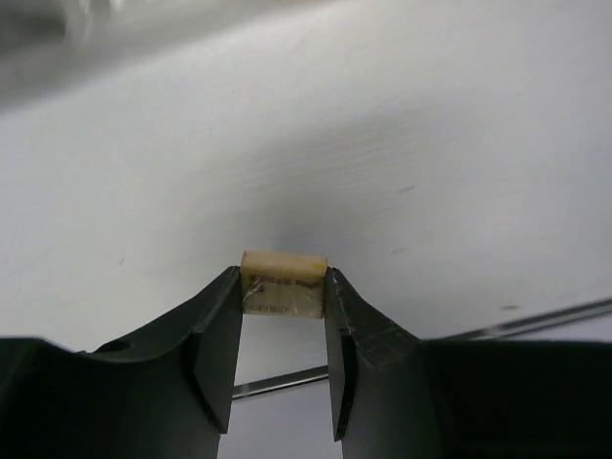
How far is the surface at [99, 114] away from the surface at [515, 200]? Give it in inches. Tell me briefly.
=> Close to 7.9 inches.
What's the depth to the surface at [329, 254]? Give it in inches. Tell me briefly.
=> Estimated at 7.9 inches.
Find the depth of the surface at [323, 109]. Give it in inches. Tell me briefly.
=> Estimated at 6.7 inches.
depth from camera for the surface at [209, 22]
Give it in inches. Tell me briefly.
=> The depth is 6.1 inches.
